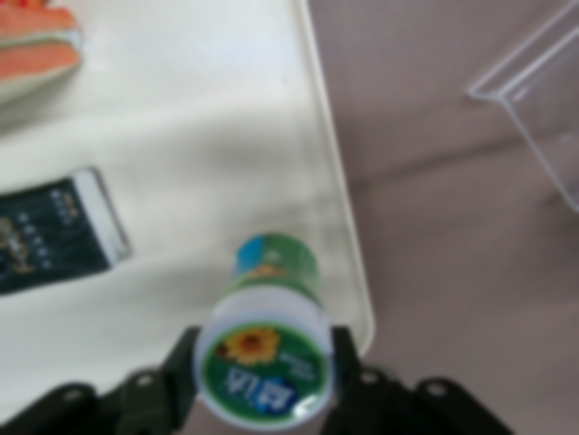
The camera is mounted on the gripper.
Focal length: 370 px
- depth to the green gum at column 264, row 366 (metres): 0.132
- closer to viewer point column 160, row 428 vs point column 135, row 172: point column 160, row 428
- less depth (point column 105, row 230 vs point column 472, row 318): point column 105, row 230
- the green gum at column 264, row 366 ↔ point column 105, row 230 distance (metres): 0.122
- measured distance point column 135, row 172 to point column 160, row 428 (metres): 0.154
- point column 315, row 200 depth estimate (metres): 0.209
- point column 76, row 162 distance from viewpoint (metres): 0.202
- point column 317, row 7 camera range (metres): 0.178
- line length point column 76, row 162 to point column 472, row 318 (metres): 0.262
